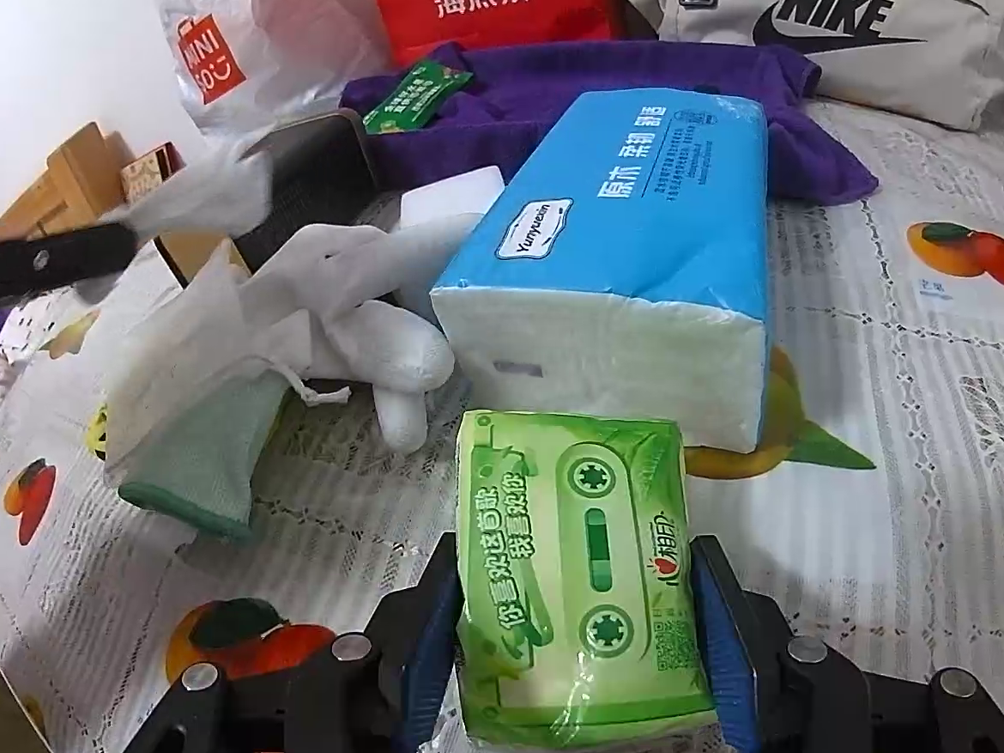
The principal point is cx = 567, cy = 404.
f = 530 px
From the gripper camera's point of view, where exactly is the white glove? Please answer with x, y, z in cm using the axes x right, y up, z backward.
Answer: -7.2, 3.4, -16.3
